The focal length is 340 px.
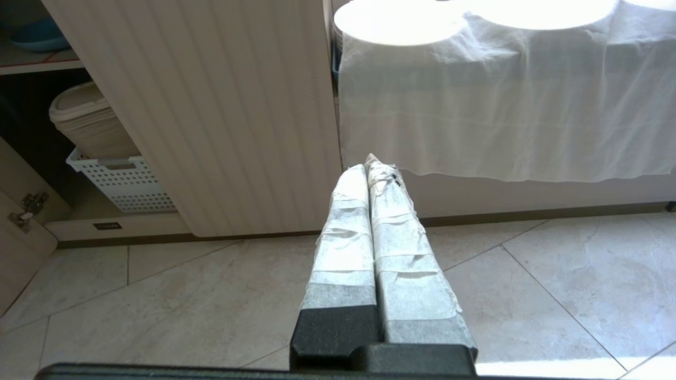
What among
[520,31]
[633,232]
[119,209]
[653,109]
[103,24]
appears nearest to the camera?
[103,24]

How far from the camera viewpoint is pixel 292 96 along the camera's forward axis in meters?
0.598

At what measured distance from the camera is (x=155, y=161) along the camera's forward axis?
69.6 cm

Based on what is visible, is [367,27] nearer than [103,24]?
No

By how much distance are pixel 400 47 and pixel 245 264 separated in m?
0.620

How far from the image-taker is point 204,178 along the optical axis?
0.732 metres

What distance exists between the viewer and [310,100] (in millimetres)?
600

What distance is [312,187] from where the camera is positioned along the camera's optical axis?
0.753m

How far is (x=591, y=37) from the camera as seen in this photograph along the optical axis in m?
0.550

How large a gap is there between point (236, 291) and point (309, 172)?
34.5 cm

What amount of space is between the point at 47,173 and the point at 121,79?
0.687 m

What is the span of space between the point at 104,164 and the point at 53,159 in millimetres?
426

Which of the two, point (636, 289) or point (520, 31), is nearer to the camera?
point (520, 31)

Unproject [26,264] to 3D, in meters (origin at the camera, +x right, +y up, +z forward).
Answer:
(-0.771, -0.181, 0.832)

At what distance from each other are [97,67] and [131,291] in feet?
1.817

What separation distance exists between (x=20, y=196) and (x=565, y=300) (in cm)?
128.9

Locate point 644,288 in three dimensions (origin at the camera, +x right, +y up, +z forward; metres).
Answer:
(0.659, -0.210, 0.717)

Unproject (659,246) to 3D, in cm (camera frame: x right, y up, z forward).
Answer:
(75.8, -12.9, 78.6)

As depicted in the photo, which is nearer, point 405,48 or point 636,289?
point 405,48

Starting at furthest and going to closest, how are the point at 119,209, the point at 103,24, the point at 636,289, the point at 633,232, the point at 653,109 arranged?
the point at 119,209 > the point at 633,232 > the point at 636,289 > the point at 653,109 > the point at 103,24

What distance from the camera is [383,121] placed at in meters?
0.635

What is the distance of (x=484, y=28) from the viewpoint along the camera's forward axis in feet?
1.969

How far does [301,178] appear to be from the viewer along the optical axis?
73.5 cm
